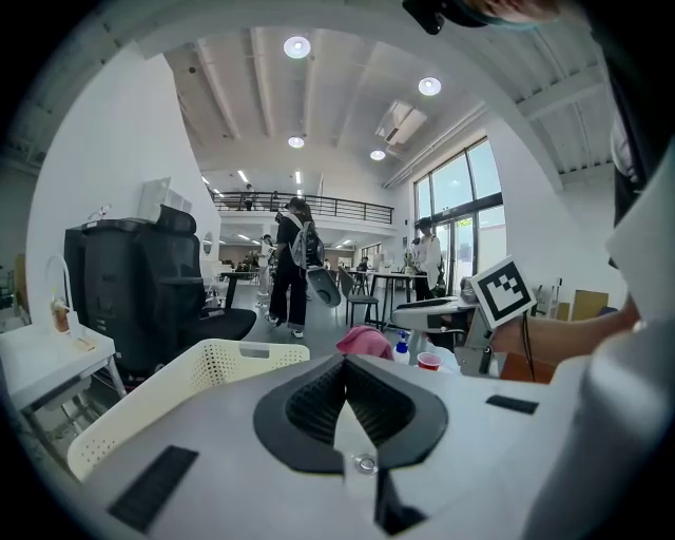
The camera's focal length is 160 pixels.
1. How far into the scene is the point at x=448, y=292, counting from the camera?
A. 4.06 meters
B. 1.88 meters
C. 0.87 meters
A
2. How far away from the viewer does the point at x=463, y=357 sit?
A. 0.18 meters
B. 0.09 meters
C. 0.71 meters
D. 0.35 meters
A
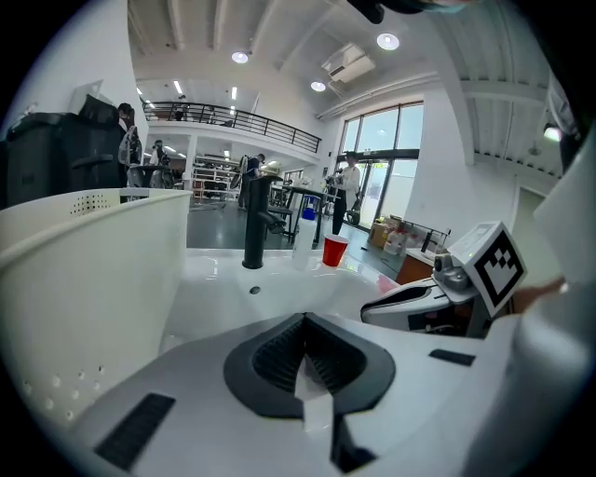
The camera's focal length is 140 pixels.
3. How far into the scene is the point at x=202, y=244, counting from the camera?
A. 1.38 meters
B. 0.64 meters
A
4. How far away from the viewer does the point at x=390, y=198 sit?
A. 3.51 meters
B. 5.34 meters
A
